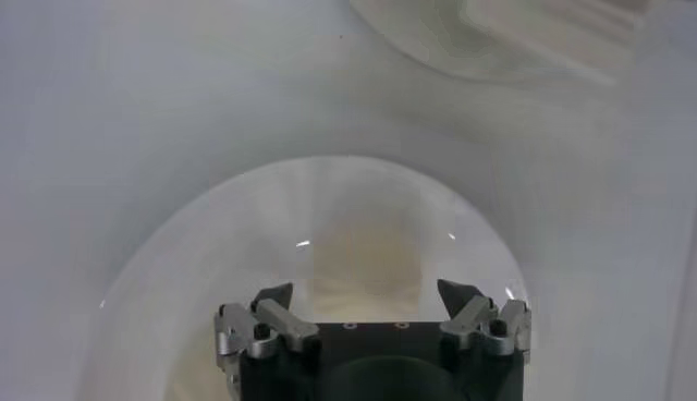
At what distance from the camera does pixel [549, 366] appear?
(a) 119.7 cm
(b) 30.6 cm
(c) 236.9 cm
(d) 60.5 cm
b

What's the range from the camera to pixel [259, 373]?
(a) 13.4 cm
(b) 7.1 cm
a

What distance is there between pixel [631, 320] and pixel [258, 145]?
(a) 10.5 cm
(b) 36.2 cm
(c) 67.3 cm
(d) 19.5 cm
b

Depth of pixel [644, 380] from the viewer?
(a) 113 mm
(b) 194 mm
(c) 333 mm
c

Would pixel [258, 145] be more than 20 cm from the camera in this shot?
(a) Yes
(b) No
a

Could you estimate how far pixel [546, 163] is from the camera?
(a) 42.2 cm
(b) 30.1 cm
b

